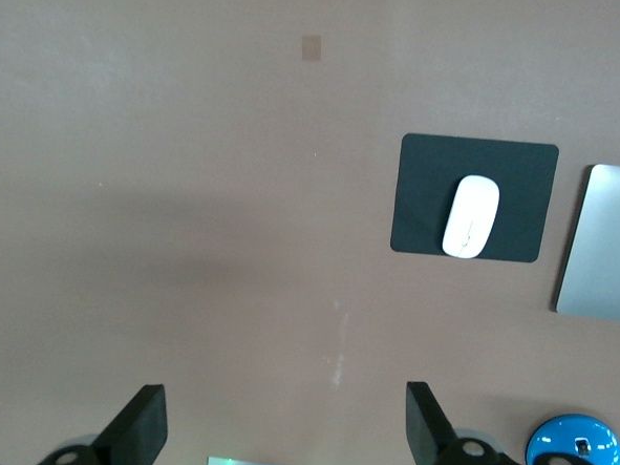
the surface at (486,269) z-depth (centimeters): 56.7
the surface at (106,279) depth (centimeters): 60.3
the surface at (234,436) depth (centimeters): 64.7
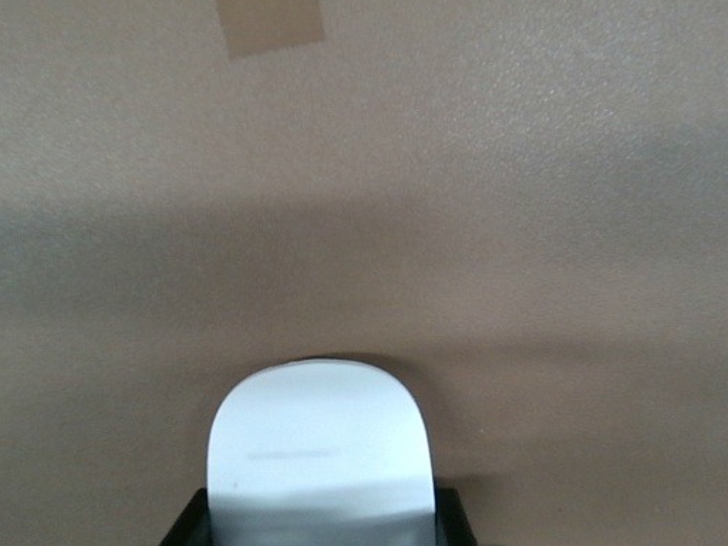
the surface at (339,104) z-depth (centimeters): 13.5
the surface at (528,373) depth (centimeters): 14.7
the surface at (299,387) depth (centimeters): 13.6
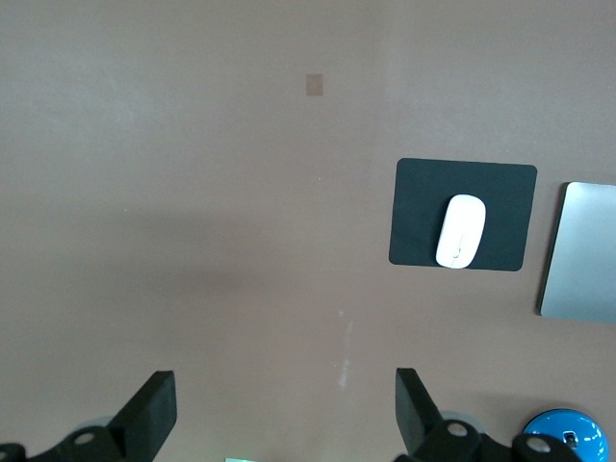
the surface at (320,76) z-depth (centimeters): 53.2
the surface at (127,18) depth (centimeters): 52.5
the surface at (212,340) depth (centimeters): 61.4
